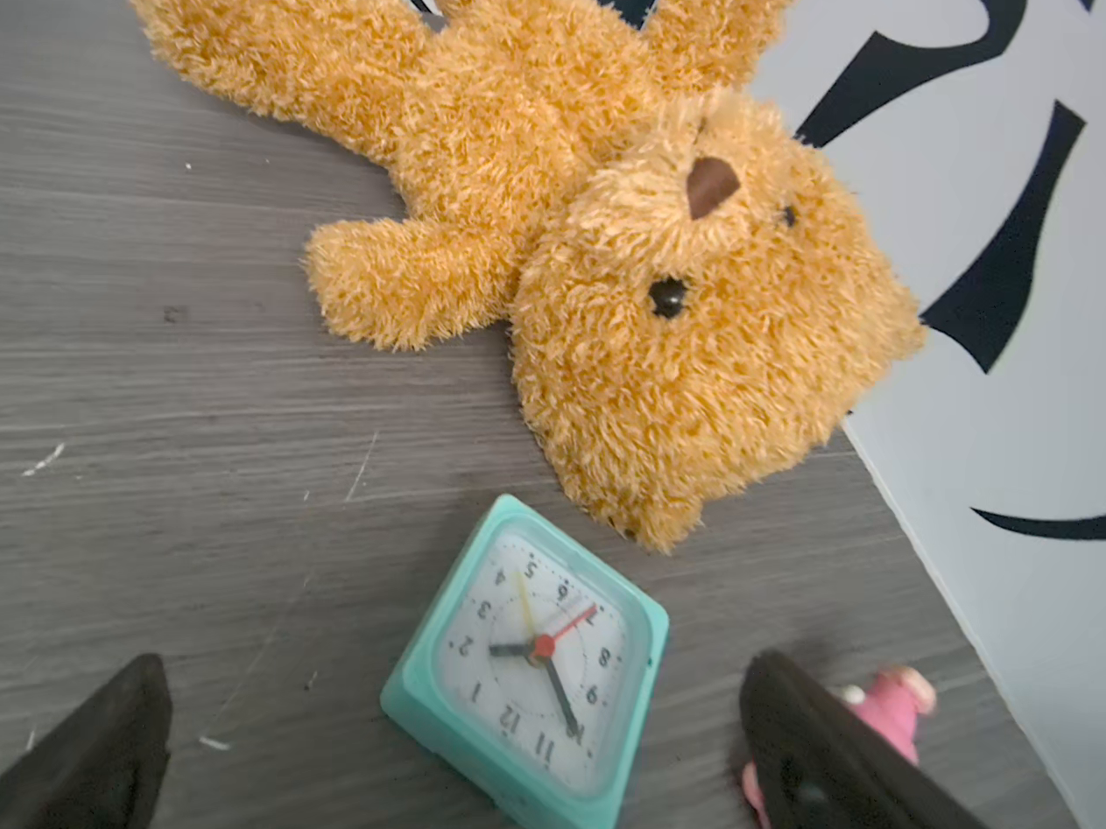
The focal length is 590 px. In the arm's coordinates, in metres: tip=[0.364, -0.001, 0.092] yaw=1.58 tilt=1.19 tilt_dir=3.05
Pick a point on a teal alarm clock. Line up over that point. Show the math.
Teal alarm clock: pixel (526, 670)
Going straight down, the gripper lands at: (396, 760)
Offset right in the image ≈ 0.027 m
Offset up in the image ≈ 0.016 m
Image right, in the arm's axes = (cos(yaw), sin(yaw)) = (cos(1.58), sin(1.58)) = (-0.009, 1.000)
Image up, in the arm's axes = (-sin(yaw), cos(yaw)) = (-1.000, -0.009)
Move = offset right × image right + offset up × image up = 0.027 × (-0.009, 1.000) + 0.016 × (-1.000, -0.009) = (-0.016, 0.027) m
New position = tip + move = (0.364, -0.001) + (-0.016, 0.027) = (0.348, 0.026) m
Length of the move = √((-0.016)² + 0.027²) = 0.031 m
Lined up to begin with (within 0.02 m)? 0.031 ≥ 0.02, so no
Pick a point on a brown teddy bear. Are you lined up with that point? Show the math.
Brown teddy bear: pixel (625, 214)
Going straight down, the gripper lands at: (396, 760)
Offset right in the image ≈ 0.044 m
Offset up in the image ≈ 0.119 m
Image right, in the arm's axes = (cos(yaw), sin(yaw)) = (cos(1.58), sin(1.58)) = (-0.009, 1.000)
Image up, in the arm's axes = (-sin(yaw), cos(yaw)) = (-1.000, -0.009)
Move = offset right × image right + offset up × image up = 0.044 × (-0.009, 1.000) + 0.119 × (-1.000, -0.009) = (-0.119, 0.043) m
New position = tip + move = (0.364, -0.001) + (-0.119, 0.043) = (0.245, 0.042) m
Length of the move = √((-0.119)² + 0.043²) = 0.127 m
Lined up (within 0.02 m)? 0.127 ≥ 0.02, so no
